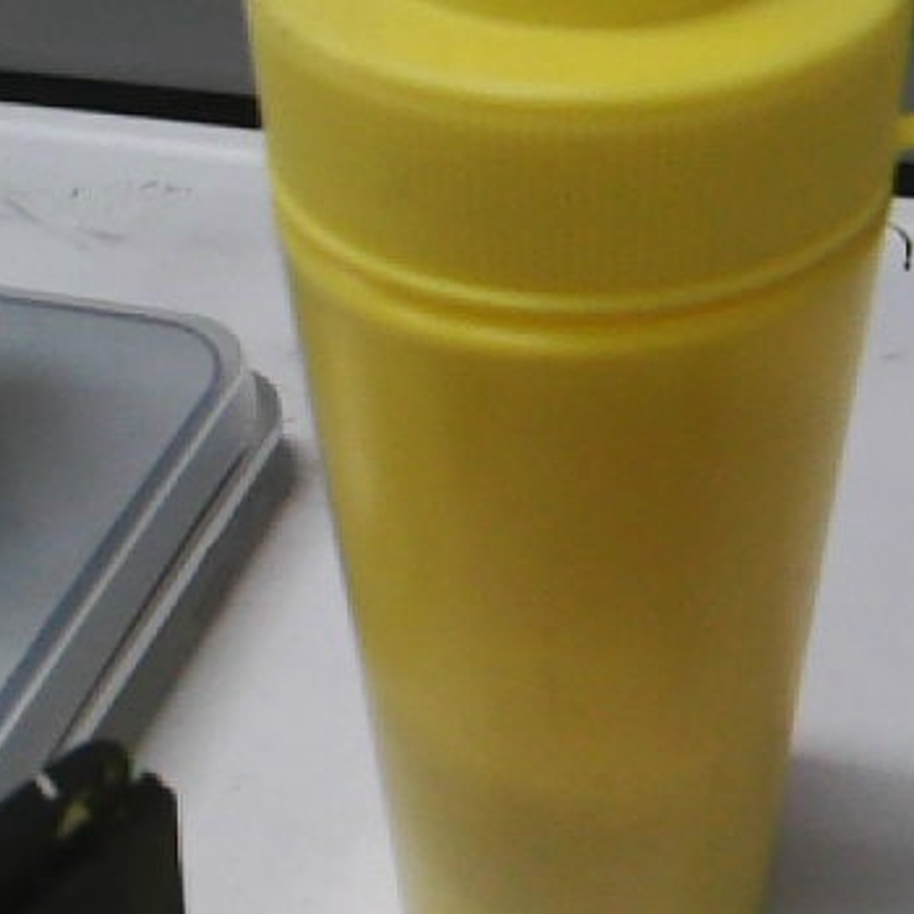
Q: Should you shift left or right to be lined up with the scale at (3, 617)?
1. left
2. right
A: 1.
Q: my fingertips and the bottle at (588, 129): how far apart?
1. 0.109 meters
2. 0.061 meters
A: 2.
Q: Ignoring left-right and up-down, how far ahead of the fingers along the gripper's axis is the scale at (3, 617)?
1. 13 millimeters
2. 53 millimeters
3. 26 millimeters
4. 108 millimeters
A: 4.
